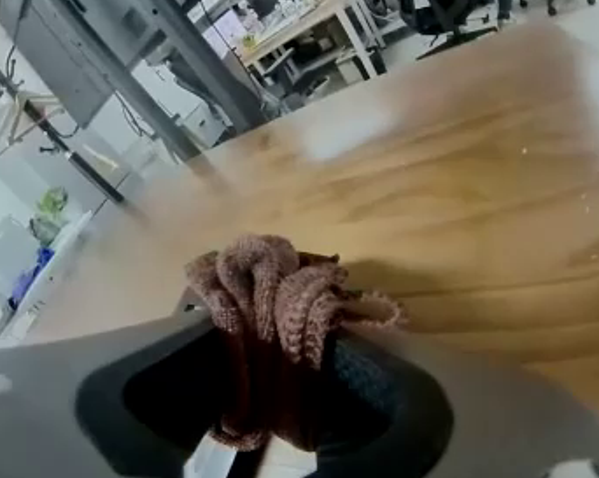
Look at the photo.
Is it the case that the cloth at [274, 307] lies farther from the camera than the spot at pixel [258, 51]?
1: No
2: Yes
1
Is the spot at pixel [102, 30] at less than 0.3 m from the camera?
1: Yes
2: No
2
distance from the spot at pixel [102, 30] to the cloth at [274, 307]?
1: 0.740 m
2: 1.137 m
1
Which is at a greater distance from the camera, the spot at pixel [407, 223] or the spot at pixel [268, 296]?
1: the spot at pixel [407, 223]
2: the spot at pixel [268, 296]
1
